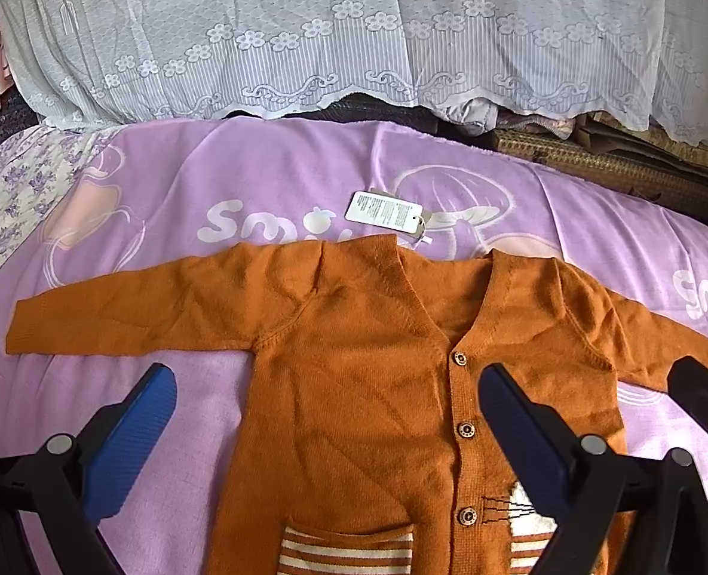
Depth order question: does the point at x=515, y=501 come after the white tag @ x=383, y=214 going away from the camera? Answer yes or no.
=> no
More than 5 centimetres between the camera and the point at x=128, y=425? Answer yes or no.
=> yes
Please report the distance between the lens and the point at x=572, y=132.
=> 58.4 centimetres
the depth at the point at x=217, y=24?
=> 49.3 centimetres
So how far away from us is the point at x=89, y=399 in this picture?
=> 23.3 centimetres
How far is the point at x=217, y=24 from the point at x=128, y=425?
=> 67.0 centimetres
